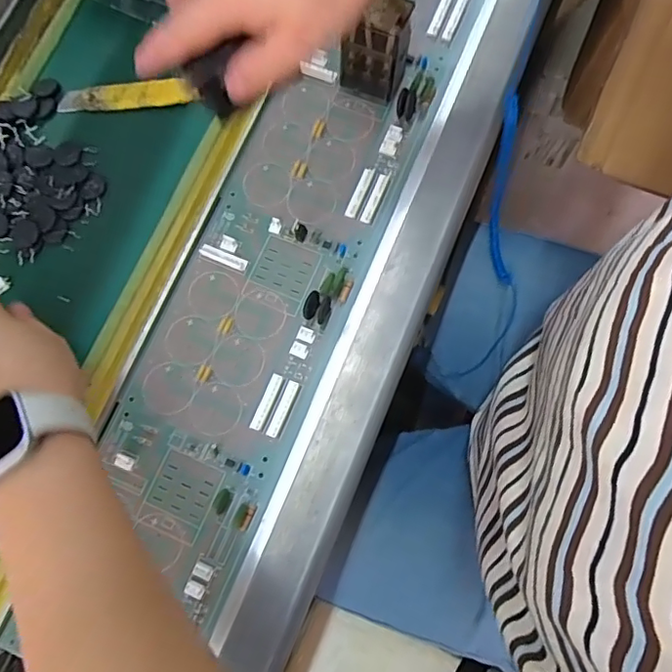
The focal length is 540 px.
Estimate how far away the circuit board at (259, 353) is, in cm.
37.4
